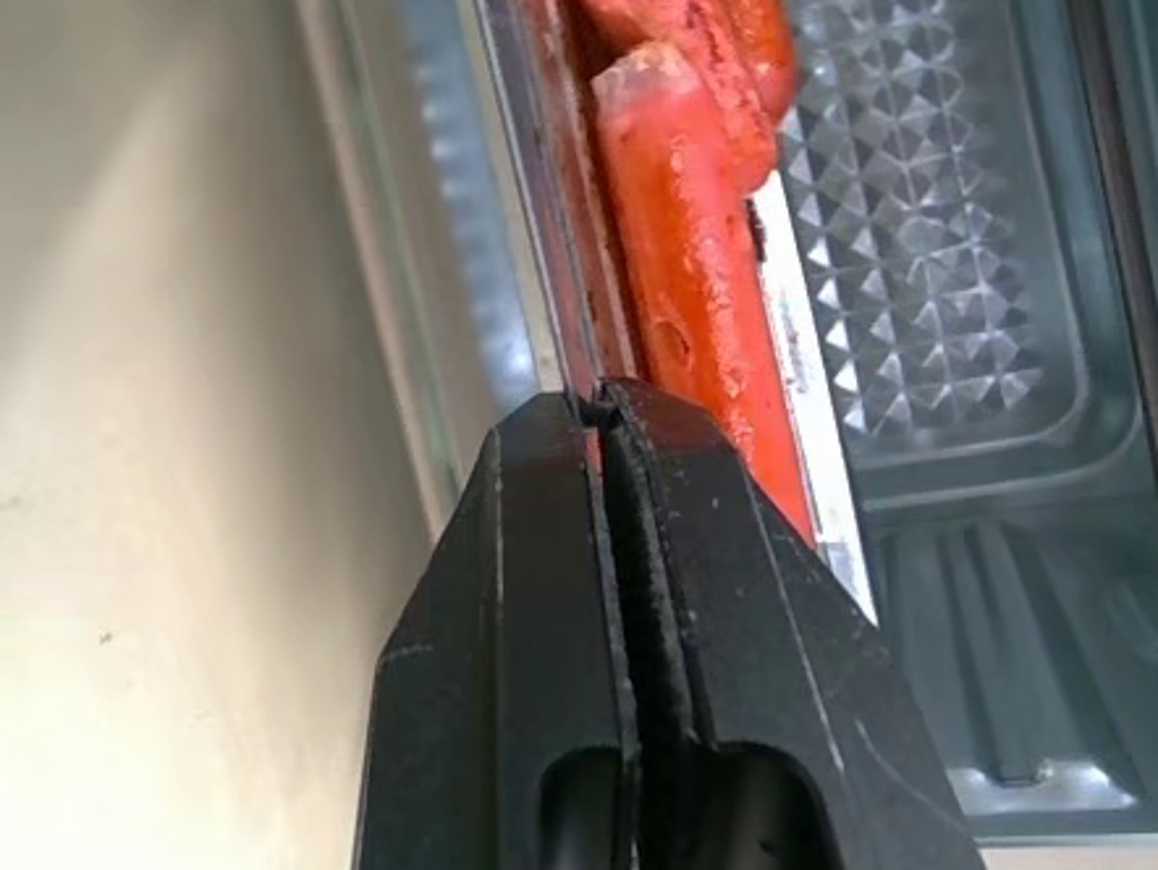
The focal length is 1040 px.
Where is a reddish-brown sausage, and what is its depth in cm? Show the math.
Location: (687, 239)
Opposite edges: (637, 311), (758, 285)
Size in the image = √((758 - 637)² + (311 - 285)²) = 124 px
Actual size ≈ 1.4 cm
Distance from the camera = focal length · actual size / size in the image = 1040 · 1.4 / 124 = 11.7 cm
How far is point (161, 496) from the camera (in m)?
0.188
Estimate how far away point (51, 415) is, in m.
0.171
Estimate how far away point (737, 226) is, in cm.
11.2
